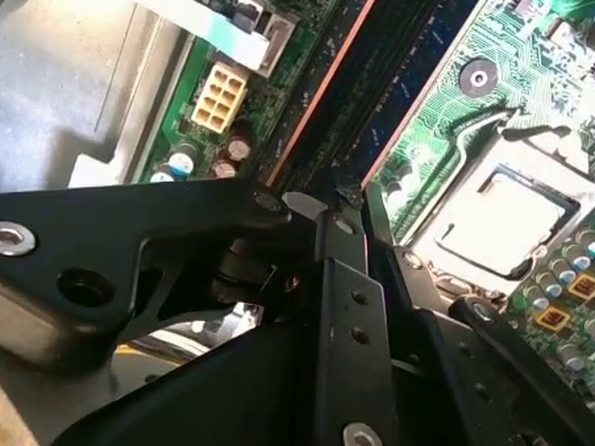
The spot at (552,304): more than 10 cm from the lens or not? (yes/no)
Yes.
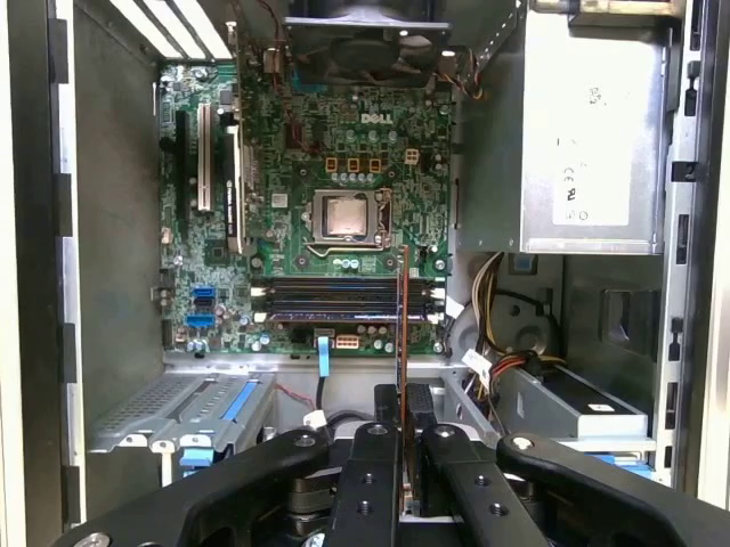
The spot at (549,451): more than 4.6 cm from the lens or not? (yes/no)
Yes.
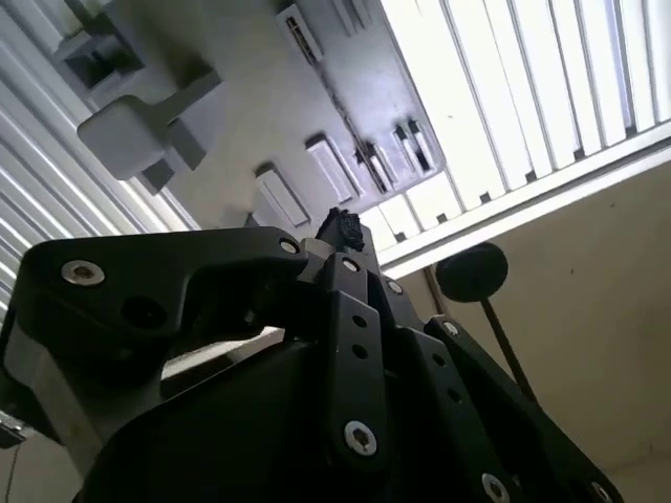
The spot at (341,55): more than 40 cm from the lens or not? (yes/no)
No.
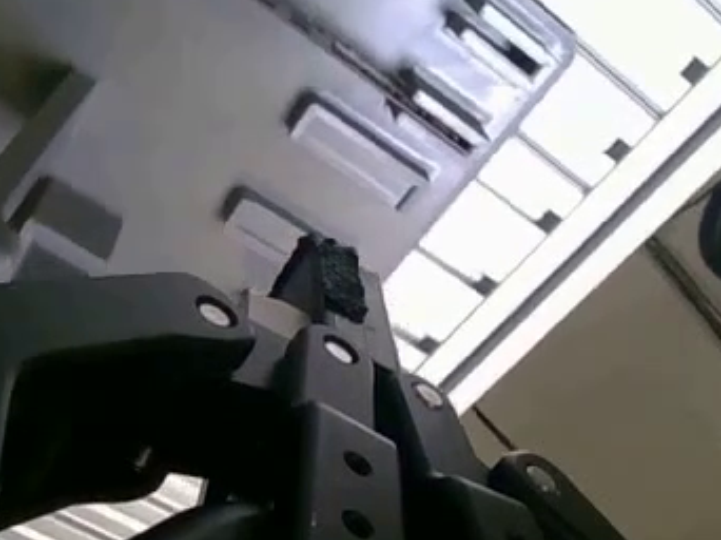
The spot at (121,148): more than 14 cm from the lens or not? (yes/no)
Yes.
